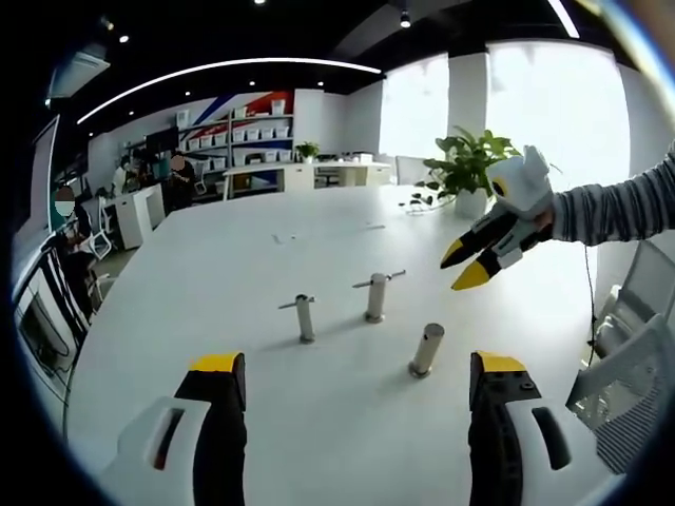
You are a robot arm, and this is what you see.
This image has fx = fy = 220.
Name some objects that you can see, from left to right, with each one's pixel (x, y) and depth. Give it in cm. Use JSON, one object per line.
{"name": "white storage bin", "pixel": [237, 135], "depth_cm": 392.9}
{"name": "white storage bin", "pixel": [267, 133], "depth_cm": 417.8}
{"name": "white storage bin", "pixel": [277, 106], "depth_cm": 401.0}
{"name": "white desk", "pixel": [295, 177], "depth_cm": 272.5}
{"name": "green potted plant", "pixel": [307, 151], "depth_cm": 300.5}
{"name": "white desk", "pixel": [342, 311], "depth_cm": 30.3}
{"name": "metal cylinder post", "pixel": [420, 367], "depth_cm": 20.4}
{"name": "green potted plant", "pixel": [461, 173], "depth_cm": 70.0}

